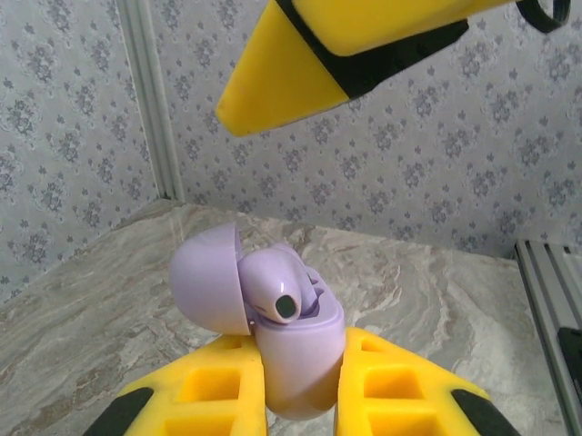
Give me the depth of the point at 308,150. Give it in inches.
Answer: 27.2in
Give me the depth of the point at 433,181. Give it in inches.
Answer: 25.1in
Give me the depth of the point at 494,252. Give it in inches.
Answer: 26.1in
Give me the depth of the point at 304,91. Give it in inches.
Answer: 6.5in
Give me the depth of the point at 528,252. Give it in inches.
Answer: 23.7in
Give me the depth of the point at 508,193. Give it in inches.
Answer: 23.7in
